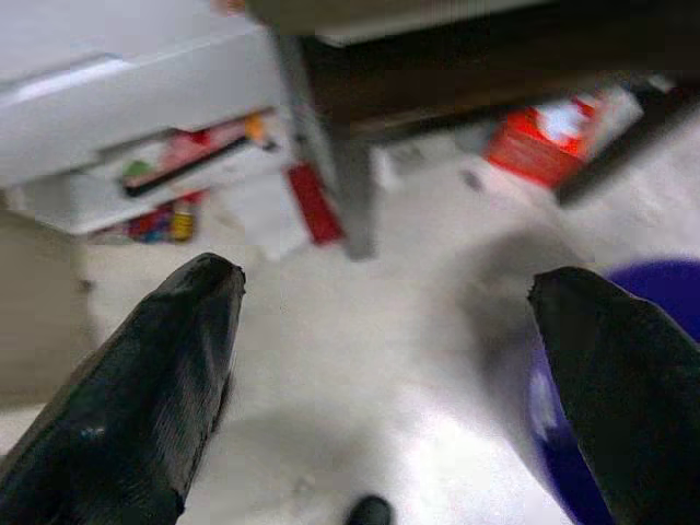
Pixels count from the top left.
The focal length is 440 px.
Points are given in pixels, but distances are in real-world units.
- Please compute the straight-line distance between the point at <178, 305> and the point at <592, 349>.
- 7.3 centimetres.
- Looking at this photo, is the point at <417, 67> or the point at <260, 221> farther from where the picture was taken?
- The point at <260, 221>.
- Along the viewing direction, how far away is the point at <178, 305>?
- 7.3 centimetres.
- What's the depth to the point at <468, 374>?
- 68.9 centimetres.
